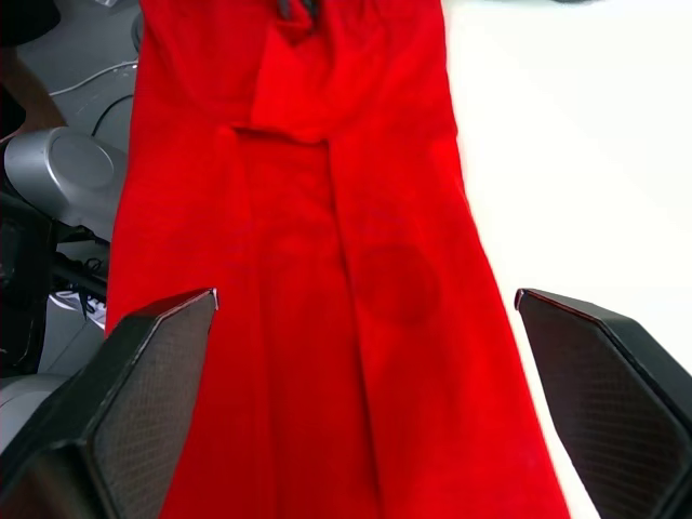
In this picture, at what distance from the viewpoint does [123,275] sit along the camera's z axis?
0.584 feet

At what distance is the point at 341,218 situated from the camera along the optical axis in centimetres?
20.8

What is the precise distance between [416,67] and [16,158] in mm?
340

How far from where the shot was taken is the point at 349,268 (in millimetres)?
195

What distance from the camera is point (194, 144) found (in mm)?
224

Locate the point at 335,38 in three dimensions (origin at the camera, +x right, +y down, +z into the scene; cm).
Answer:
(-0.6, -13.8, 26.7)

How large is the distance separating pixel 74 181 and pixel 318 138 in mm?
259

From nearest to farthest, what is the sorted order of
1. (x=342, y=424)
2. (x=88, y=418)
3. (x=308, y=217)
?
(x=88, y=418), (x=342, y=424), (x=308, y=217)

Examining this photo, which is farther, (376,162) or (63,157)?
(63,157)

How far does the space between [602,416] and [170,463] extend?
0.247ft

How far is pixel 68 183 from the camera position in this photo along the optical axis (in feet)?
1.191

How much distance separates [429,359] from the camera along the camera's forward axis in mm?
171

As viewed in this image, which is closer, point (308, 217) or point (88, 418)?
point (88, 418)

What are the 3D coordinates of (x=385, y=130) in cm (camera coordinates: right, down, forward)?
(2.3, -7.2, 24.3)

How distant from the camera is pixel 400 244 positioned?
200 mm

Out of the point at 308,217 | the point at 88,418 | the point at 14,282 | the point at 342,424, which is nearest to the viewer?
the point at 88,418

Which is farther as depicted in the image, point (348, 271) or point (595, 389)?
point (348, 271)

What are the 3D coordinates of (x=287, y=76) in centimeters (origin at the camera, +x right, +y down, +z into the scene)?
(-3.5, -10.7, 25.2)

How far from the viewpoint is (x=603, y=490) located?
0.070 metres

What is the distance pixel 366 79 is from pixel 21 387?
0.949 feet

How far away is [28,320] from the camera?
0.950 feet

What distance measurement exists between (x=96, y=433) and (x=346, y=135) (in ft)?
0.684

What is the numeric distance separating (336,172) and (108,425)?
0.602 ft
